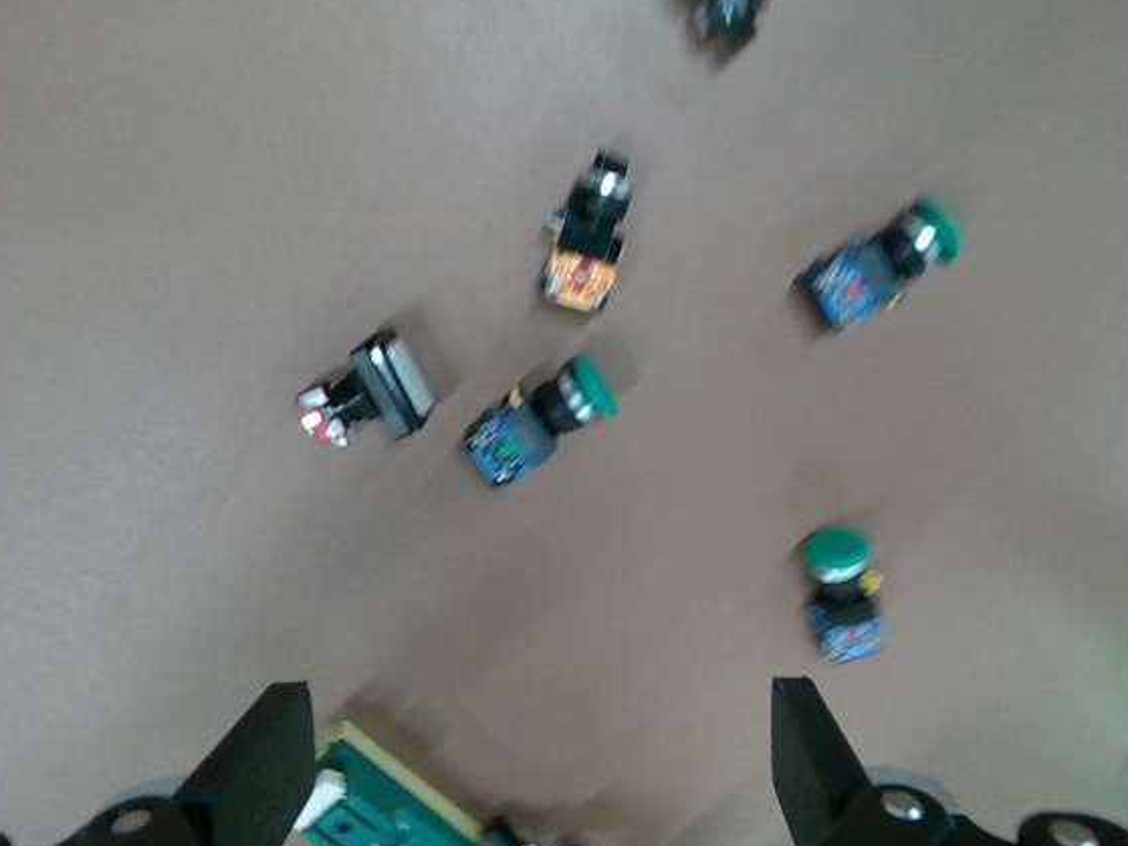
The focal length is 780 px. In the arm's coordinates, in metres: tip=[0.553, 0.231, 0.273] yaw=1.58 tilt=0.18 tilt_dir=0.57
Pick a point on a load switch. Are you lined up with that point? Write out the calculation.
Load switch: at (386, 834)
Spot straight below the gripper: (519, 393)
Gap right in the picture ~ -0.087 m
Gap up in the picture ~ -0.257 m
Picture right, in the arm's axes = (cos(yaw), sin(yaw)) = (cos(1.58), sin(1.58)) = (-0.009, 1.000)
Picture up, in the arm's axes = (-sin(yaw), cos(yaw)) = (-1.000, -0.009)
Move = gap right * picture right + gap up * picture up = -0.087 * (-0.009, 1.000) + (-0.257) * (-1.000, -0.009) = (0.258, -0.085) m
Goal = tip + move = (0.553, 0.231) + (0.258, -0.085) = (0.811, 0.146) m
Distance to move = sqrt(0.258**2 + (-0.085)**2) = 0.272 m
Lined up (within 0.02 m)? 0.272 >= 0.02, so no
